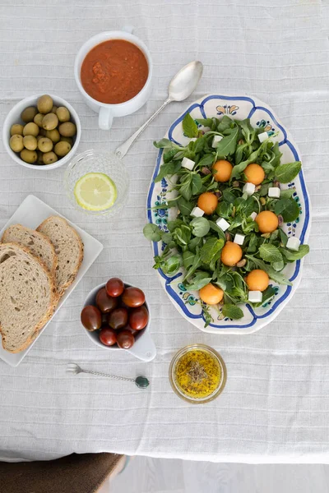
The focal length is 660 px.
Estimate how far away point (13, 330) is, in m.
1.015
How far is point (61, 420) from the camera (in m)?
1.026
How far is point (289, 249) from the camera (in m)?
1.000
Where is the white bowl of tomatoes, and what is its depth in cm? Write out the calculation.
Pixel: (119, 319)
Edge pixels: (94, 287), (150, 360)
Apparent size = sqrt((150 - 94)**2 + (360 - 287)**2) = 92 px
Real size ~ 13.5 cm
Depth = focal length * real size / apparent size = 660 * 13.5 / 92 = 96.8 cm
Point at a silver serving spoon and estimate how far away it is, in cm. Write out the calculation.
Pixel: (173, 94)
Edge pixels: (118, 156), (201, 63)
Apparent size = sqrt((201 - 118)**2 + (156 - 63)**2) = 125 px
Real size ~ 20.4 cm
Depth = focal length * real size / apparent size = 660 * 20.4 / 125 = 107.7 cm
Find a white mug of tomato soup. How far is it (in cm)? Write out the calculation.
Pixel: (113, 74)
Edge pixels: (110, 127), (116, 30)
Apparent size = sqrt((116 - 110)**2 + (127 - 30)**2) = 97 px
Real size ~ 15.1 cm
Depth = focal length * real size / apparent size = 660 * 15.1 / 97 = 102.7 cm
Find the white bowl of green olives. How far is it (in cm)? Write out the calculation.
Pixel: (42, 132)
Edge pixels: (3, 143), (79, 122)
Apparent size = sqrt((79 - 3)**2 + (143 - 122)**2) = 79 px
Real size ~ 12.3 cm
Depth = focal length * real size / apparent size = 660 * 12.3 / 79 = 102.8 cm
